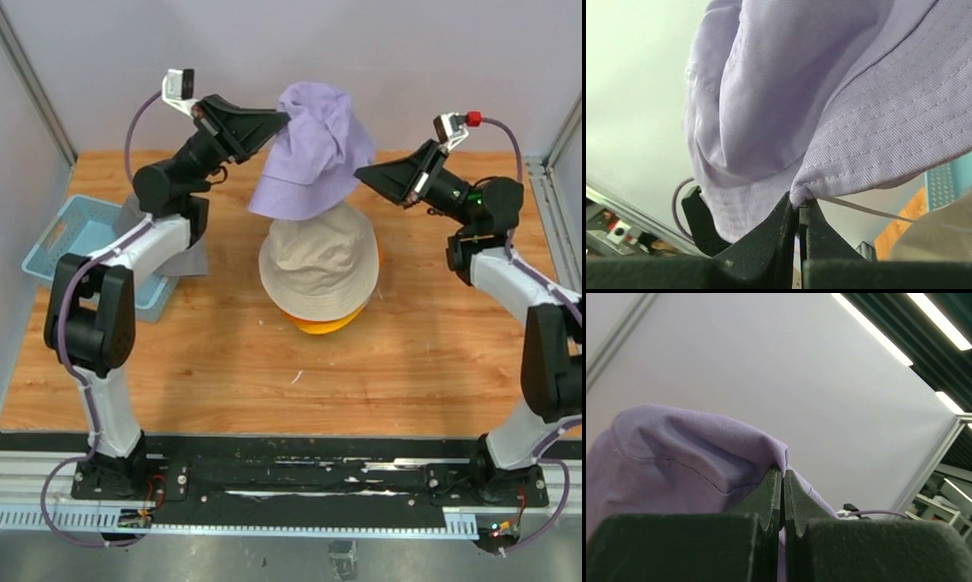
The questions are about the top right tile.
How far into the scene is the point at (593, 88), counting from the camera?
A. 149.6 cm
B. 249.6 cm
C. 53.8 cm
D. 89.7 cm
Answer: D. 89.7 cm
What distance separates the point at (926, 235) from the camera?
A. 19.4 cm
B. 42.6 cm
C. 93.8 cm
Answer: A. 19.4 cm
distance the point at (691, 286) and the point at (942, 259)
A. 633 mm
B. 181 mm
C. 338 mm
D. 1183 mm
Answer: B. 181 mm
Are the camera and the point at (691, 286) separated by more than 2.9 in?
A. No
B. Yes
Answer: A. No
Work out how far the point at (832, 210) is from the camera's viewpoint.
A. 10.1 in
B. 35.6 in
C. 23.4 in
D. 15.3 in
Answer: B. 35.6 in
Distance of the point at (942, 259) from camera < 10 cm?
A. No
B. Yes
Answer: A. No
